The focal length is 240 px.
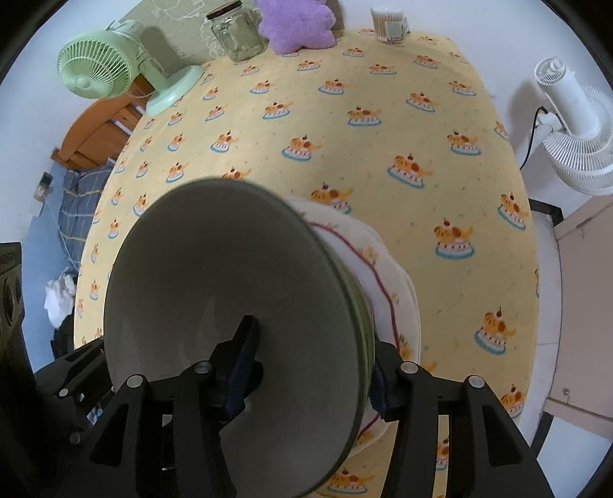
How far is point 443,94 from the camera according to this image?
201mm

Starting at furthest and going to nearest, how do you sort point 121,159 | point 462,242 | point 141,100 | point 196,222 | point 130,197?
point 141,100 > point 121,159 > point 130,197 > point 462,242 > point 196,222

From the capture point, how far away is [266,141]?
0.806 feet

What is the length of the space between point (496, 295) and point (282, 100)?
1.071 feet

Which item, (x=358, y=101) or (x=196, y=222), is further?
(x=358, y=101)

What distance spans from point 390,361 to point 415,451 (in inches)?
1.58

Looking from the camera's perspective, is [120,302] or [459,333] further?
[459,333]

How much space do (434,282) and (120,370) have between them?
0.721 feet

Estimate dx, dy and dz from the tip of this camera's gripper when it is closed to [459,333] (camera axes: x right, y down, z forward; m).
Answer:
(0.119, 0.019, 0.021)

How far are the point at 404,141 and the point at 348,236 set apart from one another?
138mm

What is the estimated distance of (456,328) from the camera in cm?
15.2

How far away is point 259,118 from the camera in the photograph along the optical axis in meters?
0.261

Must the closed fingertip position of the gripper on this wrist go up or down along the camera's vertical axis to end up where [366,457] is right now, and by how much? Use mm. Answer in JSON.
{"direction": "down", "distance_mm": 124}

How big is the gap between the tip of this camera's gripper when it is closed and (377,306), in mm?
42

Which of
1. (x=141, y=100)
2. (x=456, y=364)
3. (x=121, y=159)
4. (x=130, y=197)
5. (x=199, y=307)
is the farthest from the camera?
(x=141, y=100)

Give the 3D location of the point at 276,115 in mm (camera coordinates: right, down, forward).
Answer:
(-35, -185, 254)

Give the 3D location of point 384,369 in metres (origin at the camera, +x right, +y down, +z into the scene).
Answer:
(0.028, 0.037, 0.073)

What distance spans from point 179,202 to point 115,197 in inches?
15.64

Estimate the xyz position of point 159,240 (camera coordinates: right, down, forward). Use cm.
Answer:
(-6.6, -1.0, 9.3)

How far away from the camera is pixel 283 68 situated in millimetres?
284

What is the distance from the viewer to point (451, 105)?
0.196 meters

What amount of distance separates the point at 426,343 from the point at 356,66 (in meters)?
0.358

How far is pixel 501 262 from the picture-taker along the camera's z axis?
0.151 meters

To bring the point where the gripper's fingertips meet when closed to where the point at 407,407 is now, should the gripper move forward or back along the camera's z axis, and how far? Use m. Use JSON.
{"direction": "back", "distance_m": 0.074}

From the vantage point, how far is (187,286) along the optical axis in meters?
0.112

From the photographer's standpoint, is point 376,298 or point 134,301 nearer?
point 134,301

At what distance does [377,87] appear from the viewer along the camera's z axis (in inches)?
8.91
